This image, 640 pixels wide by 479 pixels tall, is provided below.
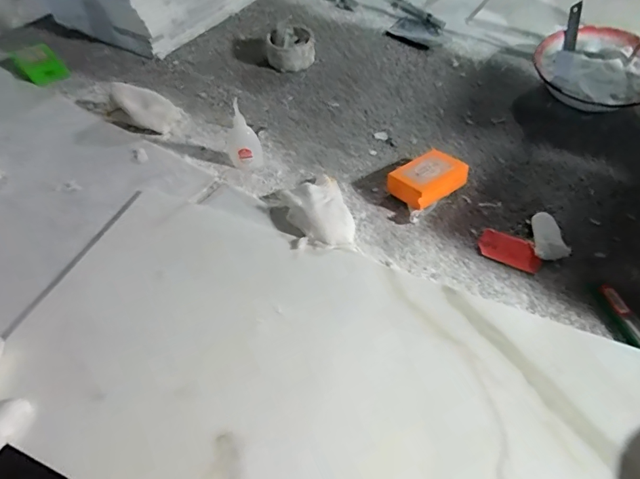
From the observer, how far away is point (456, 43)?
0.787m

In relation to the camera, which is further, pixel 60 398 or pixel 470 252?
pixel 470 252

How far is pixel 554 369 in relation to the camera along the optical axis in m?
0.404

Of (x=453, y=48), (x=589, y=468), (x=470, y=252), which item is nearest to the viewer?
(x=589, y=468)

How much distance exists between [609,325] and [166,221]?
20.08 inches

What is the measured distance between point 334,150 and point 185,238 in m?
0.257

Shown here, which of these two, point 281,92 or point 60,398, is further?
point 281,92

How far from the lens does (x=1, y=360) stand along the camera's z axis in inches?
16.23

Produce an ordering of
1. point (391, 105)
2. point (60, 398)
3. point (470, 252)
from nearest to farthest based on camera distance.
point (60, 398)
point (470, 252)
point (391, 105)

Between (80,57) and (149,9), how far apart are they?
209 mm

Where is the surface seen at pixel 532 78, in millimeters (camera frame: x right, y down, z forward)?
(364, -275, 730)

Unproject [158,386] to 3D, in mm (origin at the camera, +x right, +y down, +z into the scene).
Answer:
(-151, 138, 397)

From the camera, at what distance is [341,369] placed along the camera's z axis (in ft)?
1.337

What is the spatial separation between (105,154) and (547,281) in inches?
23.82

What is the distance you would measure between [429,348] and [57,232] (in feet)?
1.537

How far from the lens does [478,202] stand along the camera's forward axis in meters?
0.561

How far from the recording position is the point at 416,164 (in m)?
0.560

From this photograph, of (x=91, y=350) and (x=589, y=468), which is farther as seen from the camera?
(x=91, y=350)

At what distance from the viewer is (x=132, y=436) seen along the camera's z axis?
0.373 metres

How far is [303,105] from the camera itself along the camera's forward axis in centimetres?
69.0

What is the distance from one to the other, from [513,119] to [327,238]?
38.4 centimetres

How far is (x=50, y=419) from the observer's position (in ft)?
1.249

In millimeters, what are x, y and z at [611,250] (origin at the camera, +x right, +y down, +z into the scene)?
(349, 13, 511)
